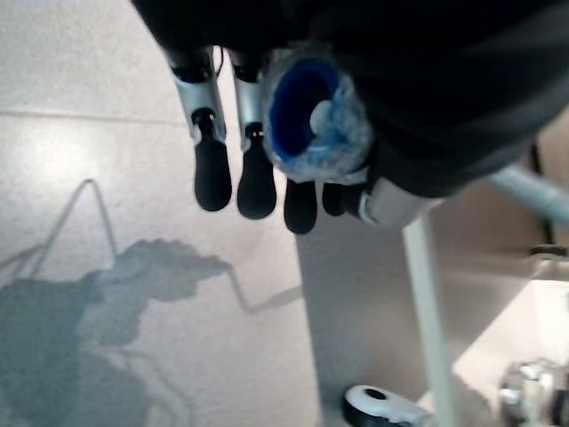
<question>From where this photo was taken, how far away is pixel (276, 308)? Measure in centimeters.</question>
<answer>45 centimeters</answer>
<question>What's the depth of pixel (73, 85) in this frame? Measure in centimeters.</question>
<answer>35 centimeters</answer>
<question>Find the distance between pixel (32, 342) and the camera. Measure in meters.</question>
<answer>0.30 meters</answer>
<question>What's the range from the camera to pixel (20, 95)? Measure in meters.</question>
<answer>0.32 meters</answer>
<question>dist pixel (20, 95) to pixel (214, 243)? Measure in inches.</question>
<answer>11 inches</answer>
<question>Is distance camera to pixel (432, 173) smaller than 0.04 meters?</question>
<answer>Nope</answer>
